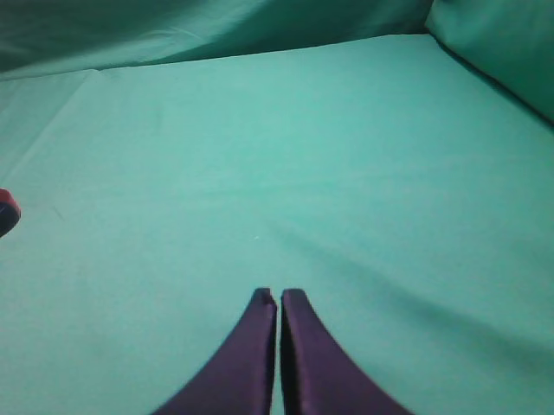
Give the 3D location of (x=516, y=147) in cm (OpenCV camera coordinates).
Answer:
(20.5, -3.8, 37.0)

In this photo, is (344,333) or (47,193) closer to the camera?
(344,333)

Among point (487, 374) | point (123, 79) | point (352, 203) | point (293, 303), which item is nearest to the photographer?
point (293, 303)

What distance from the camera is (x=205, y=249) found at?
0.323 metres

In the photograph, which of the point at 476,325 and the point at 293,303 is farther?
the point at 476,325

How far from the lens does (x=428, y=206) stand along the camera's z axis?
330mm

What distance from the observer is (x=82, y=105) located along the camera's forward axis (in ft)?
1.829

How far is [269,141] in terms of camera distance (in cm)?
43.3

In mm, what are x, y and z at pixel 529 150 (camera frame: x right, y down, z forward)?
(213, -35, 365)

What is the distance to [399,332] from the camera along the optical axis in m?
0.251

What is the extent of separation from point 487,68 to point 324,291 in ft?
1.033

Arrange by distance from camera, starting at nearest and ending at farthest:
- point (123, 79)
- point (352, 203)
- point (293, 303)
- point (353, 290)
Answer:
point (293, 303) < point (353, 290) < point (352, 203) < point (123, 79)

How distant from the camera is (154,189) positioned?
1.287ft

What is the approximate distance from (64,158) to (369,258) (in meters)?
0.343

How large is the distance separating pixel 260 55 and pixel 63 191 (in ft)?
1.102

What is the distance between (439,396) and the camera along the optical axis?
0.723 ft

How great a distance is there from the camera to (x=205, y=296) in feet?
0.942

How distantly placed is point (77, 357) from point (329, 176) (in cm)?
23.3

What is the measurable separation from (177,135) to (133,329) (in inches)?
9.70

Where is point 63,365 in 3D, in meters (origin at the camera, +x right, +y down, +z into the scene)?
(-0.130, 0.105, 0.258)

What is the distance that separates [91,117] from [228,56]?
231 mm

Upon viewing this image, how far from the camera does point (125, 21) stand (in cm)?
62.8
